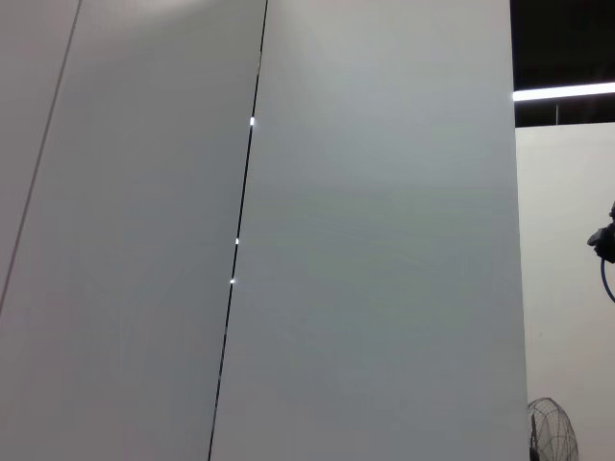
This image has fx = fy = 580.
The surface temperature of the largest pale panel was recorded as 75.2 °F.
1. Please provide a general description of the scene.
Large, smooth, pale grey panels fill most of the view, with a narrow dark gap between two of them through which small points of light are visible. To the right are a white wall, a bright strip of light against a dark area, and part of a wire-caged fan near the bottom. A dark object with a blue cable or tube is partly visible at the right edge.
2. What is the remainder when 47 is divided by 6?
5
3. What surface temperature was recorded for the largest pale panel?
75.2 °F
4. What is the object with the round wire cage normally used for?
Circulating air for cooling
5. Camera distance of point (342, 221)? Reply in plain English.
By my estimate, point (342, 221) is 0.880 meters from the camera.
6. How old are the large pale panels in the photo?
The age of the panels cannot be determined from the photo.
